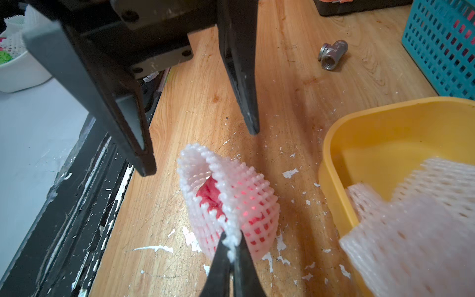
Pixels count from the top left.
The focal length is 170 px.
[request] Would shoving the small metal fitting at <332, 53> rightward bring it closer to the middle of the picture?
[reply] No.
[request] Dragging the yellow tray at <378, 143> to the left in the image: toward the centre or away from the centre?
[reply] Toward the centre.
